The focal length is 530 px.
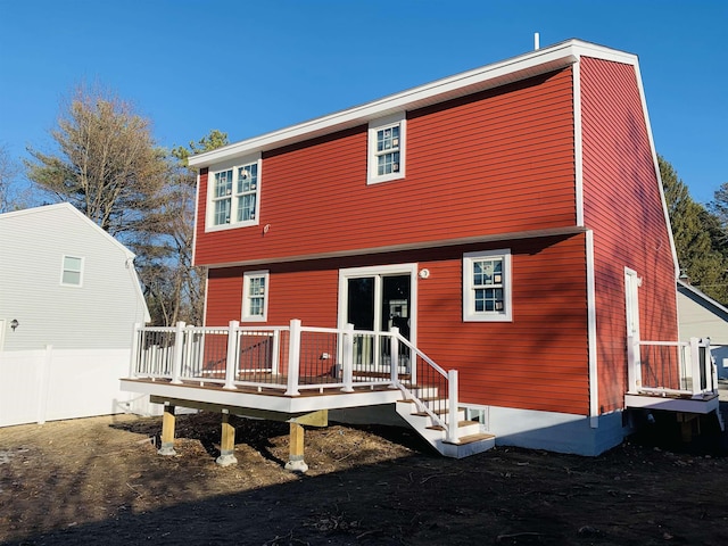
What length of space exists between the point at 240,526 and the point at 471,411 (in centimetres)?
510

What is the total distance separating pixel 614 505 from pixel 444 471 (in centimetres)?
219

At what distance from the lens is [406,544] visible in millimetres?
4453

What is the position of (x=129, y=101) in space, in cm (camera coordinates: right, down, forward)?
(-1220, -889, 2733)

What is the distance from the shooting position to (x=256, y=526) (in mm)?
4969

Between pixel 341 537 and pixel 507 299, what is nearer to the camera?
pixel 341 537

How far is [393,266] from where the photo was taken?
10383 millimetres

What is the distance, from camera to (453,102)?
377 inches

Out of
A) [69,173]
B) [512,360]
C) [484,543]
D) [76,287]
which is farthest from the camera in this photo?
[69,173]

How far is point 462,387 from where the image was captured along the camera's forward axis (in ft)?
30.2

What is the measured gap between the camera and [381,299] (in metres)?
10.5

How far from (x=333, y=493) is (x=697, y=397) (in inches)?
242

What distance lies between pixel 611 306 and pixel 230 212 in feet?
28.9

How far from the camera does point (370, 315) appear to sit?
10.6 meters

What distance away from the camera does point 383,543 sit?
177 inches

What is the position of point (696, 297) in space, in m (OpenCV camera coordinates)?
(15.31, 1.13, 24.22)

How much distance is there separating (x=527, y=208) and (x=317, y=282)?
4.92m

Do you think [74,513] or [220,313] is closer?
[74,513]

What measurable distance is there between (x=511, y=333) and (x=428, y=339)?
1.62 meters

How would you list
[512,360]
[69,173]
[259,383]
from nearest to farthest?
1. [259,383]
2. [512,360]
3. [69,173]

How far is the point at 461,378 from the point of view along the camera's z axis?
9258mm

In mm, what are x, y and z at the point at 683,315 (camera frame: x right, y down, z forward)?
(15061, 2014, 24844)
